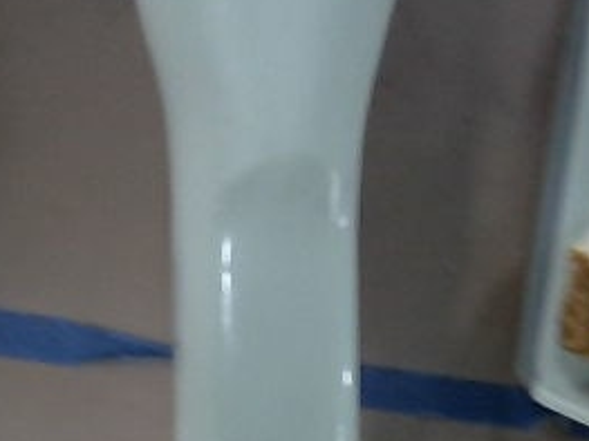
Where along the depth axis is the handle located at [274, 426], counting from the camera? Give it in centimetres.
Close to 13.5 centimetres.
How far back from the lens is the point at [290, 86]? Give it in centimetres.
Depth: 13.6 centimetres.
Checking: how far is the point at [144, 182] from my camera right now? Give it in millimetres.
218 millimetres or so.
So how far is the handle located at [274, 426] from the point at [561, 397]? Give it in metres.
Looks like 0.130 metres.
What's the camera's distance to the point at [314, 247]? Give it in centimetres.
Roughly 13.8 centimetres from the viewpoint.
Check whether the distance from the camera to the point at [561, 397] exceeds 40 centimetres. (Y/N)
N
